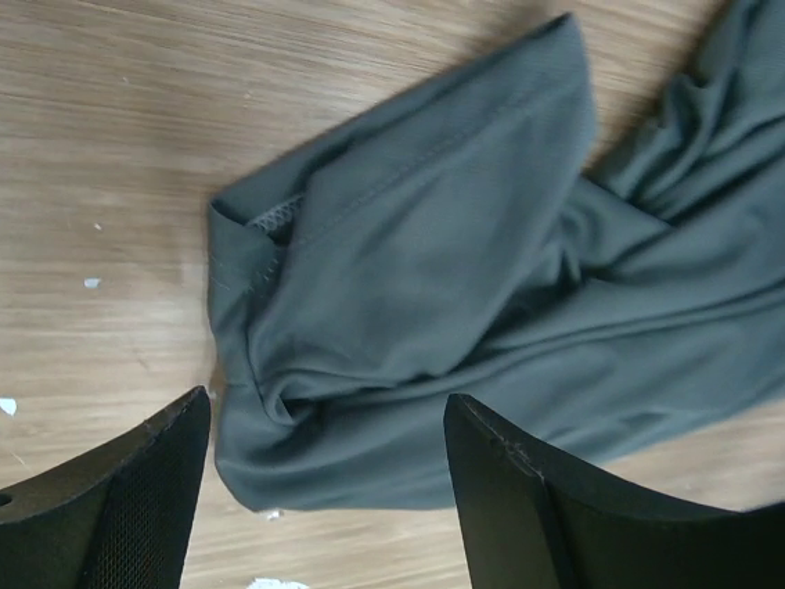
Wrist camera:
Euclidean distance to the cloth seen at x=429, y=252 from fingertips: 7.0 centimeters
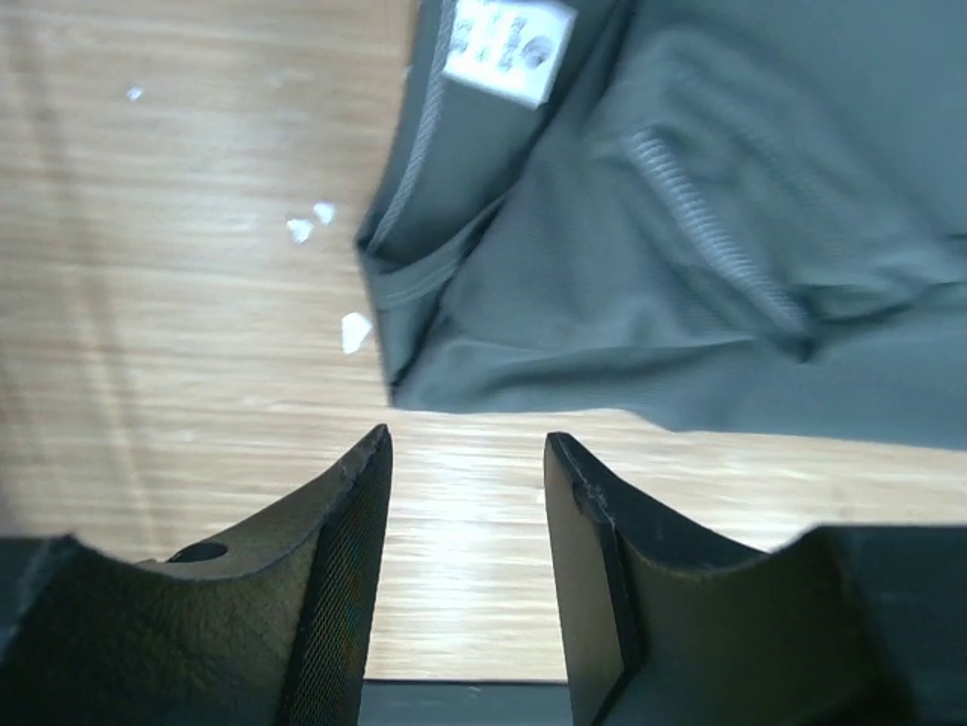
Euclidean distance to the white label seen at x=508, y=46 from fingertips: 11.4 centimeters
